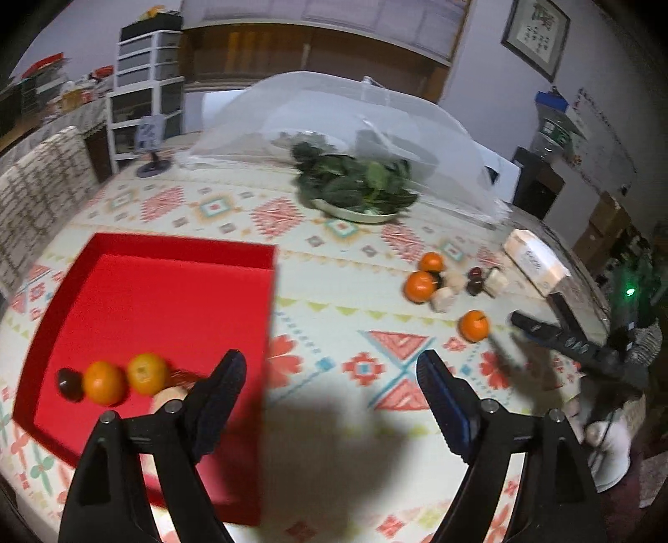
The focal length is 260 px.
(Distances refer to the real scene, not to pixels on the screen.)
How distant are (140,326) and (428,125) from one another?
1.967 ft

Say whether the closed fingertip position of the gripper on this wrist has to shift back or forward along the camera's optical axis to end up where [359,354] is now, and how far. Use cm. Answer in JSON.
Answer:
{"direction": "forward", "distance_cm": 9.2}

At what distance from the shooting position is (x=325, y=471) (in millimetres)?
148

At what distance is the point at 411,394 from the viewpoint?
8.03 inches

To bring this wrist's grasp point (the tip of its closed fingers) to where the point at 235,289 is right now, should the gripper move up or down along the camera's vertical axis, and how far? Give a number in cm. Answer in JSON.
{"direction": "up", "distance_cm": 2.8}

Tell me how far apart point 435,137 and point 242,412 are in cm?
57.5

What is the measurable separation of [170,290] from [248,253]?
0.291 ft

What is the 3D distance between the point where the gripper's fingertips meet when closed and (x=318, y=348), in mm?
92

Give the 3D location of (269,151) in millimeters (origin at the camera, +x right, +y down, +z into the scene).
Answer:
(-119, -252, 436)

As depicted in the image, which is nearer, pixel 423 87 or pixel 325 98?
pixel 325 98

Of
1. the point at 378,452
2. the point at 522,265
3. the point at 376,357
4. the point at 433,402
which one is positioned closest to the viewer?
the point at 433,402

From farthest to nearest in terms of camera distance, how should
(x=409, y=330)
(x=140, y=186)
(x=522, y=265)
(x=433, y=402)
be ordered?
(x=522, y=265), (x=140, y=186), (x=409, y=330), (x=433, y=402)

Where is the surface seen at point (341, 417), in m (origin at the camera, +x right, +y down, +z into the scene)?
(0.007, 0.104, 0.180)

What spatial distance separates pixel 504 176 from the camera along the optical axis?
0.868 metres

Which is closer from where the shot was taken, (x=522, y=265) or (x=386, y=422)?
(x=386, y=422)

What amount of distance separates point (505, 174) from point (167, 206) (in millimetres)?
1203

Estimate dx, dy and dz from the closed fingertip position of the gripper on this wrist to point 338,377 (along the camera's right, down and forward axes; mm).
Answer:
(6, 44, 73)

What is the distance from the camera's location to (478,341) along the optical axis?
24.8 cm

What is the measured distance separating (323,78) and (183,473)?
60.4cm

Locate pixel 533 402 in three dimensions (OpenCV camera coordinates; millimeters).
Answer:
(244, 144, 214)

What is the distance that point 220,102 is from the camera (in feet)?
2.231

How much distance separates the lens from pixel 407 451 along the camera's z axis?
0.550 feet

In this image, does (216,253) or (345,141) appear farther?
(345,141)

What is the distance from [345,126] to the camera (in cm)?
47.8

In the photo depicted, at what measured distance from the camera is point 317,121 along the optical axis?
1.520 ft

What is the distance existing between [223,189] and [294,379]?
1.026 ft

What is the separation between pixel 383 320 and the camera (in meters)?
0.255
